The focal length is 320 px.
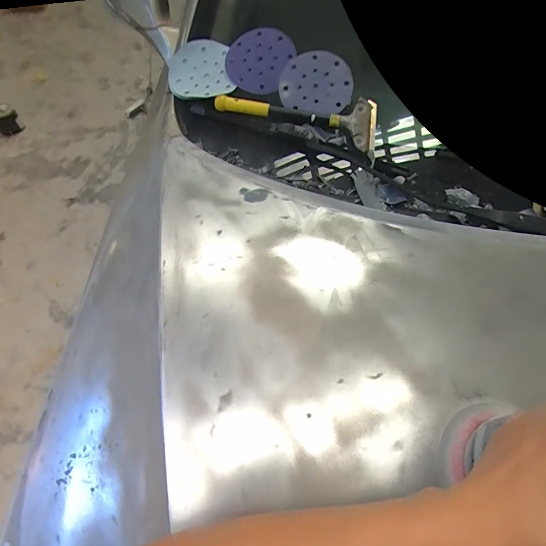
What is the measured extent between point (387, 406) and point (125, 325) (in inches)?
13.49

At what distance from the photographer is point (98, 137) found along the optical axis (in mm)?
2217

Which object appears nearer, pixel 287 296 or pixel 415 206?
pixel 287 296

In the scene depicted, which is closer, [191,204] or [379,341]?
[379,341]

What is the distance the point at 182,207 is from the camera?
1.689 ft

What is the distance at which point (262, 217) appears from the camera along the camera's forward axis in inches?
19.67

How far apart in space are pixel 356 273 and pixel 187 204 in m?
0.289

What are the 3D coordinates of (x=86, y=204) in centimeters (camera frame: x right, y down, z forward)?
(-119.1, -43.5, 202.7)

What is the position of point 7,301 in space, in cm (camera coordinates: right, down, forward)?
(-121.7, 13.2, 145.6)

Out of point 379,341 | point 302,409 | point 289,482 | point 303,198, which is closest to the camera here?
point 289,482

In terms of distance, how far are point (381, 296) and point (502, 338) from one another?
0.494ft

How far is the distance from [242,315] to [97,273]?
288mm

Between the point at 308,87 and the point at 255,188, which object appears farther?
the point at 308,87

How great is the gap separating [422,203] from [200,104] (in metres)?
0.484

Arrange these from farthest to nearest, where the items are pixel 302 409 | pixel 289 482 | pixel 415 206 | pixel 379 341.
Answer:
pixel 415 206, pixel 379 341, pixel 302 409, pixel 289 482

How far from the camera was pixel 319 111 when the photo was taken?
0.626m

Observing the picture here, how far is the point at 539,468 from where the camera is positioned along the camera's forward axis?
0.681 feet

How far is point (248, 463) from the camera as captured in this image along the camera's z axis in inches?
12.90

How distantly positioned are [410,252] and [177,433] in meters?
0.386

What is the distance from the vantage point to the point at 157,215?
20.93 inches

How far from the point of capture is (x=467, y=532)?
201 millimetres

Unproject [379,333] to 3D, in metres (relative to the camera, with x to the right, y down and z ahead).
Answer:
(0.134, 0.075, 0.399)

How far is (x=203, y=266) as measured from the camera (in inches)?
17.83
